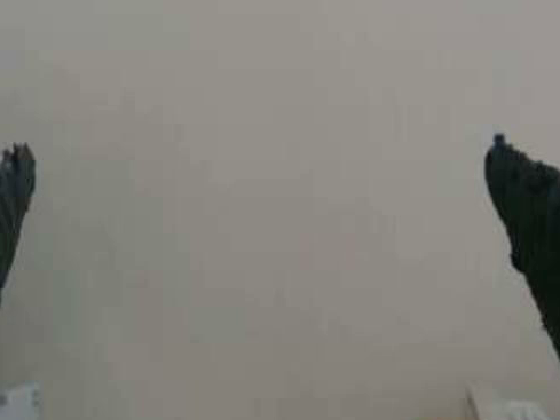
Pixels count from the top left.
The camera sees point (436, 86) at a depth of 5 ft.
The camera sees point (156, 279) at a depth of 5 ft.
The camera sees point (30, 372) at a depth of 5 ft.
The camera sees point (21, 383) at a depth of 5 ft.
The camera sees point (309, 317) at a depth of 5 ft.
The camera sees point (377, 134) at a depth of 5 ft.
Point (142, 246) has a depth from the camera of 5 ft.
